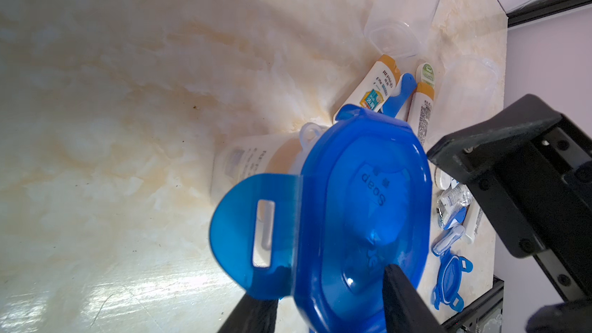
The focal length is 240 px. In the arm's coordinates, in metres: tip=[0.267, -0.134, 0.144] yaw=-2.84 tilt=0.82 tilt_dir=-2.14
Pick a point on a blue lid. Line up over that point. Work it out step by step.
Blue lid: at (359, 221)
Where the gripper would land: (328, 279)
Error right in the image ≈ 0.008 m
Error up in the image ≈ 0.023 m
Image right, in the arm's axes = (cos(yaw), sin(yaw)) = (cos(-2.84), sin(-2.84)) = (-0.955, -0.297)
Image up, in the arm's axes = (-sin(yaw), cos(yaw)) = (0.297, -0.955)
Move = error right × image right + error up × image up = 0.008 × (-0.955, -0.297) + 0.023 × (0.297, -0.955) = (-0.001, -0.024) m
Target = tip + move = (0.267, -0.134) + (-0.001, -0.024) = (0.266, -0.158) m
Length of the move = √((-0.001)² + (-0.024)²) = 0.024 m
Lined up already (within 0.02 m)? 0.024 ≥ 0.02, so no
